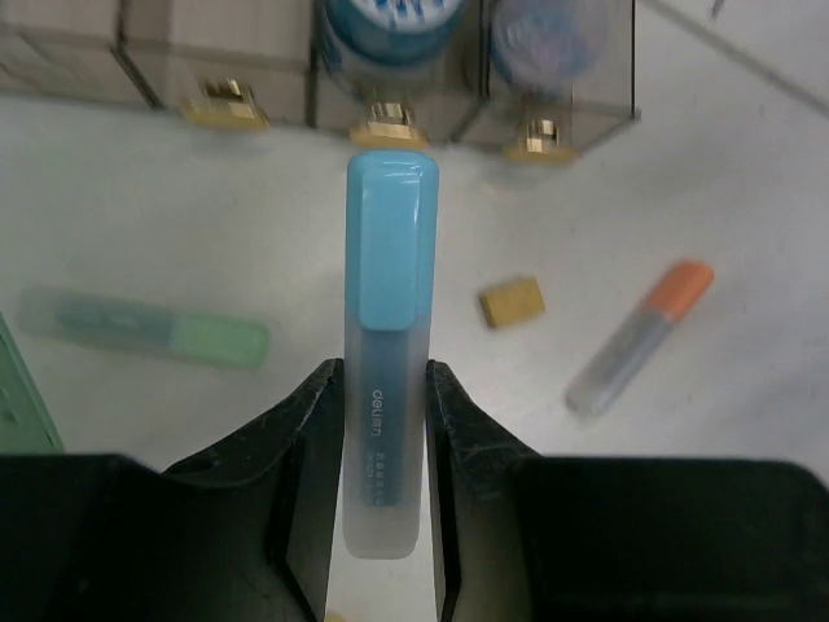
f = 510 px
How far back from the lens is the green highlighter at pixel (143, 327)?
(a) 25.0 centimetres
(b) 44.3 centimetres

(a) 25.0 centimetres

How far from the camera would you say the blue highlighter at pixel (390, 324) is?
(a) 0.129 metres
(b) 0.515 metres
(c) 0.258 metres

(a) 0.129 metres

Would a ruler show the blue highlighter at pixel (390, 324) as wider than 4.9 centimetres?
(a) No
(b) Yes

(a) No

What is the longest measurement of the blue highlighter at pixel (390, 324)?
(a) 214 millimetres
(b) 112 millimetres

(b) 112 millimetres

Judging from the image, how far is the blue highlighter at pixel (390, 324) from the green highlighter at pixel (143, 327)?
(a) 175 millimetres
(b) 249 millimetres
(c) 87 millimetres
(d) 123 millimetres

(a) 175 millimetres

